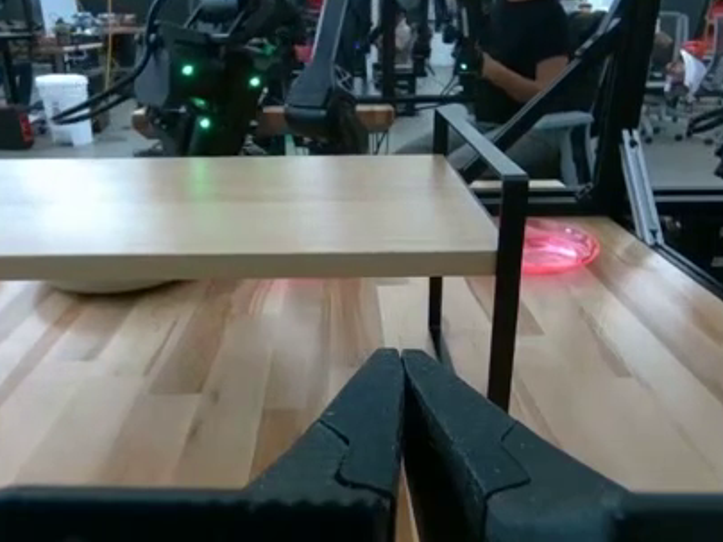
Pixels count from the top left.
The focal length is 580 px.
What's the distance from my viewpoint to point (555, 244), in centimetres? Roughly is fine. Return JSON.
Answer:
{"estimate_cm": 66}
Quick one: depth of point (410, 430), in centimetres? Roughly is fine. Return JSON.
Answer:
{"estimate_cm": 9}
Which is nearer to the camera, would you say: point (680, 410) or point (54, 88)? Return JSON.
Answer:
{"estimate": "point (680, 410)"}
